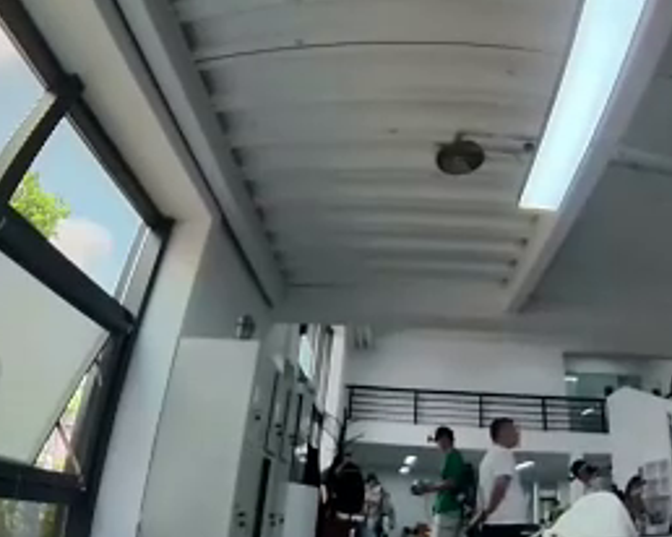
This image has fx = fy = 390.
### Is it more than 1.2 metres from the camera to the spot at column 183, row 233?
yes

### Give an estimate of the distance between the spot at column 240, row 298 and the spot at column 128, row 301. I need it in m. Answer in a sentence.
distance from the spot at column 240, row 298 to the spot at column 128, row 301 is roughly 0.84 metres

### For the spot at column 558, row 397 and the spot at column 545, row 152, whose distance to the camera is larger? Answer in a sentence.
Of the two, the spot at column 558, row 397 and the spot at column 545, row 152, the farther is the spot at column 558, row 397.

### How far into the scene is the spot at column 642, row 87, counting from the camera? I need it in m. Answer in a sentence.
From the lens, the spot at column 642, row 87 is about 1.31 metres away.

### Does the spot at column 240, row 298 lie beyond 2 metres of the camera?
yes

